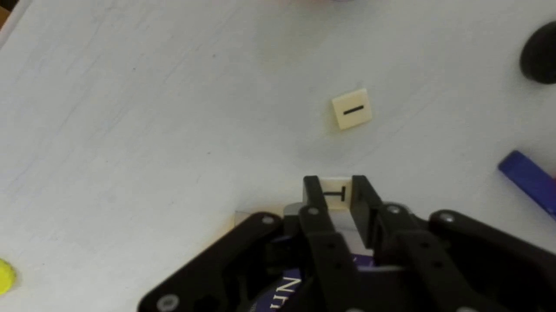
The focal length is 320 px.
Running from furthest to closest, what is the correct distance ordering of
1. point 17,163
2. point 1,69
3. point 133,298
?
point 133,298 → point 17,163 → point 1,69

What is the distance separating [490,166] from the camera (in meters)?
0.197

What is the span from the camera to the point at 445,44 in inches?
6.34

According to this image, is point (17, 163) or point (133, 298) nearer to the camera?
point (17, 163)

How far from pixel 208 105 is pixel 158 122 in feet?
0.093

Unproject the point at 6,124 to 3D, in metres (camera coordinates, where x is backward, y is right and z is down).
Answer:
(-0.162, -0.138, -0.017)

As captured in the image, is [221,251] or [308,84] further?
[308,84]

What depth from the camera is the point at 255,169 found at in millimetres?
185

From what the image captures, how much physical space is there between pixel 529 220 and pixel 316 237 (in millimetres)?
202

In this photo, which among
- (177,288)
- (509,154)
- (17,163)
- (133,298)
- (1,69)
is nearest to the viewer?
(177,288)

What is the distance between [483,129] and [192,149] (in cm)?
16.7

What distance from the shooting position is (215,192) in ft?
0.623

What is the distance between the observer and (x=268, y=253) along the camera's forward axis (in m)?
0.117

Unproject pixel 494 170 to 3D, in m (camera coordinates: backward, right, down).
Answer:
(-0.199, 0.134, 0.007)

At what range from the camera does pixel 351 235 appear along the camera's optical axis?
0.207m

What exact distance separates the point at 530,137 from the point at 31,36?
269 millimetres

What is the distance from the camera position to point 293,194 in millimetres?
195

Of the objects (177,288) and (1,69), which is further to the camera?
(1,69)

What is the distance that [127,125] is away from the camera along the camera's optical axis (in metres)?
0.167

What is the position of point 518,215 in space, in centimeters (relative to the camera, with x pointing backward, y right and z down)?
(-21.9, 16.4, 3.9)

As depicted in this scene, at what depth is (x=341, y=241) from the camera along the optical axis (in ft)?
0.329

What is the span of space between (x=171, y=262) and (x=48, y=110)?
0.381 ft

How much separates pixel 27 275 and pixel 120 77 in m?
0.154
